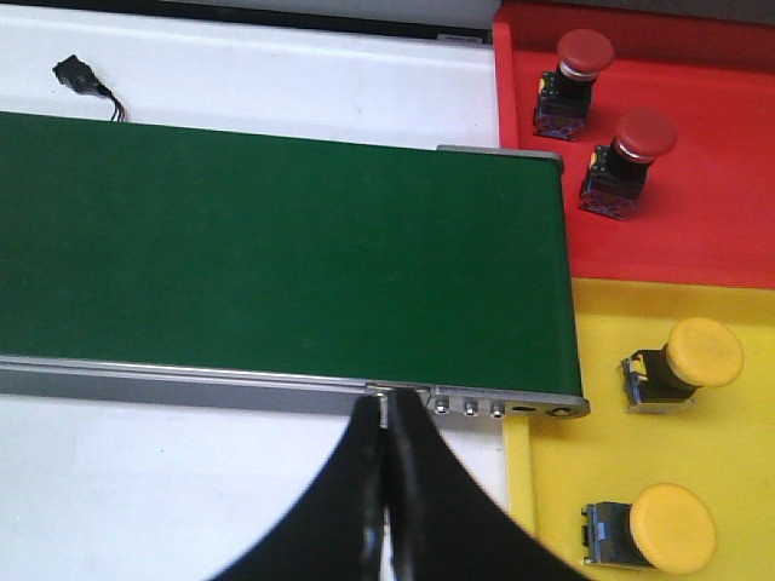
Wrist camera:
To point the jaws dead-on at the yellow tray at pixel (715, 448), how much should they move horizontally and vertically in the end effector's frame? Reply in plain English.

To center the yellow tray at pixel (715, 448) on the tool axis, the gripper moves 19.3 cm right and 15.1 cm down.

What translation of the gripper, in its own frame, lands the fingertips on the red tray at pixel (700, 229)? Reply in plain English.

Using the gripper's own axes, the move from the fingertips to the red tray at pixel (700, 229) is 22.2 cm right, 4.9 cm down and 32.0 cm forward.

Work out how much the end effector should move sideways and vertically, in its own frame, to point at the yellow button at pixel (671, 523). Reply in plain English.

It's 12.3 cm right and 12.4 cm down in the gripper's frame.

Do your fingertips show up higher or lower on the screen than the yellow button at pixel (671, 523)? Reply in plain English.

In the shot, the fingertips appear higher than the yellow button at pixel (671, 523).

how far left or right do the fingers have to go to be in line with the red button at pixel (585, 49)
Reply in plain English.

13.0 cm right.

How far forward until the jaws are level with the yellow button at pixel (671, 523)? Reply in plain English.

11.3 cm.

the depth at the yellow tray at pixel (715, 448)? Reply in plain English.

Depth: 35.9 cm.

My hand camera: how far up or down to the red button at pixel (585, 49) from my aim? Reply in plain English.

About 7.2 cm up.

